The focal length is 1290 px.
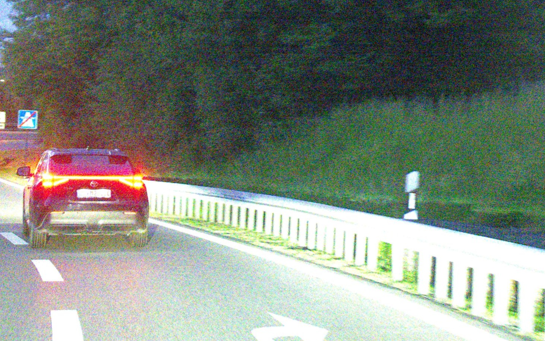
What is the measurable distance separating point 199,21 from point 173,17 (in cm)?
142

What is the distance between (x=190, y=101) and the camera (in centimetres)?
4108

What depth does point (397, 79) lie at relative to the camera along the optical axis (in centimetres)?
3559

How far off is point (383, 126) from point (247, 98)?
764 centimetres

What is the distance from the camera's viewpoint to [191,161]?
41022 mm

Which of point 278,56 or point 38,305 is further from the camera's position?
point 278,56

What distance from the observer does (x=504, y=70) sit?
119 feet

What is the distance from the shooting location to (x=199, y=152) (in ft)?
135

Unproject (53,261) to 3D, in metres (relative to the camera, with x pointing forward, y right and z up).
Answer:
(18.21, -3.08, -1.28)

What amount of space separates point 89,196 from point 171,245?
9.44 feet

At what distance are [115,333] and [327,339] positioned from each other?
1913 mm

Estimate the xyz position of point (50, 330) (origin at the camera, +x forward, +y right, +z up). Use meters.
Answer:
(11.48, -1.97, -1.41)

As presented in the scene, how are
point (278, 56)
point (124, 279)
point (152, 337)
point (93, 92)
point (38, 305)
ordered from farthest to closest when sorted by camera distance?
point (93, 92)
point (278, 56)
point (124, 279)
point (38, 305)
point (152, 337)

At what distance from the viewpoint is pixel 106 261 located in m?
18.4

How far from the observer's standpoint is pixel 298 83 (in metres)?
35.6

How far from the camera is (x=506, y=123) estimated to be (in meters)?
21.5

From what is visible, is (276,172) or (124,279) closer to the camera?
(124,279)

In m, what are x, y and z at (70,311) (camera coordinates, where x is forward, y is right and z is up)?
(12.80, -2.00, -1.38)

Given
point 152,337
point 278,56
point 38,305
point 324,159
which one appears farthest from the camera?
point 278,56

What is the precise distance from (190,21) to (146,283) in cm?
2331

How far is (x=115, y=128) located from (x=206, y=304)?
4399 centimetres

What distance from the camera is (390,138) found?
26.8 m

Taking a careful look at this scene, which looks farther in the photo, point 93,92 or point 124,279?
point 93,92
